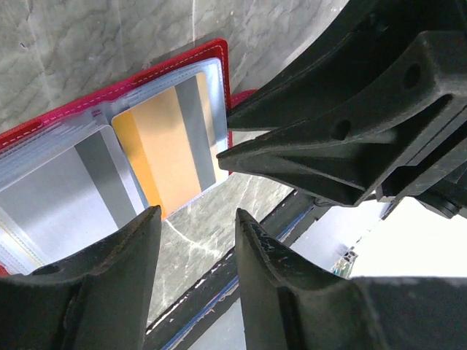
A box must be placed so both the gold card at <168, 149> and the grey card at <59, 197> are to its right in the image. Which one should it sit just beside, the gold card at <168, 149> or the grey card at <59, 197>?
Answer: the grey card
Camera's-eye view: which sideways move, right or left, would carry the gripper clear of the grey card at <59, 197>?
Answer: right
